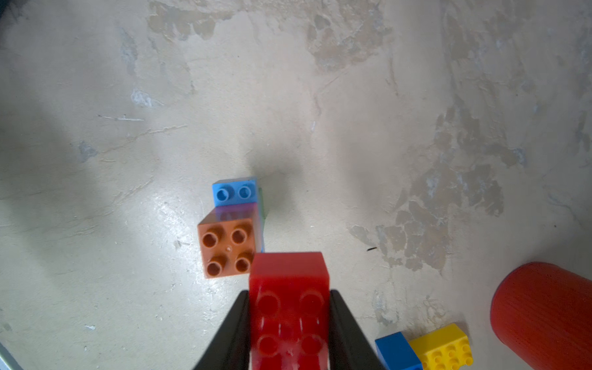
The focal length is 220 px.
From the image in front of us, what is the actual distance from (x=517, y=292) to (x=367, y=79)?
10.71 inches

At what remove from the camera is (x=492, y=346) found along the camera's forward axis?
0.283 m

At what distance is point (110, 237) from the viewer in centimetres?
21.6

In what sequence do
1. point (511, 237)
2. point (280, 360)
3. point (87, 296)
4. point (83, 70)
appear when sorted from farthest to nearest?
point (511, 237)
point (87, 296)
point (83, 70)
point (280, 360)

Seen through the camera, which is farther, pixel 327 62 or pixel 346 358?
pixel 327 62

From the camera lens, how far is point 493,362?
28.8 cm

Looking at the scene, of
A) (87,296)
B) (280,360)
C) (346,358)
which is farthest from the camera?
(87,296)

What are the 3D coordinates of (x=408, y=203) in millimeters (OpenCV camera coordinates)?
(121, 18, 244)

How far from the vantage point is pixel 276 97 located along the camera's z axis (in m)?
0.214

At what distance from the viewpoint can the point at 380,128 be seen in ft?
0.753

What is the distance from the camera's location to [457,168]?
0.803 ft

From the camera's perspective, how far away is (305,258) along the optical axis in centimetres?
10.3

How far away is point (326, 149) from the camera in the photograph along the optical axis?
0.226 meters

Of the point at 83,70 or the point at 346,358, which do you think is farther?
the point at 83,70

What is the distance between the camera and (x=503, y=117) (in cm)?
24.3

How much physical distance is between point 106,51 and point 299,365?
0.268 meters

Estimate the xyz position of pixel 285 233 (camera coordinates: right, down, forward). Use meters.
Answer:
(-0.011, 0.047, 0.235)

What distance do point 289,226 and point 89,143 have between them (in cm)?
20.4

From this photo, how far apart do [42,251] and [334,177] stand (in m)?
0.296

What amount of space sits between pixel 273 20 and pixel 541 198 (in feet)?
1.130

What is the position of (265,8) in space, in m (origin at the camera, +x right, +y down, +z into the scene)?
(-0.029, -0.152, 0.202)
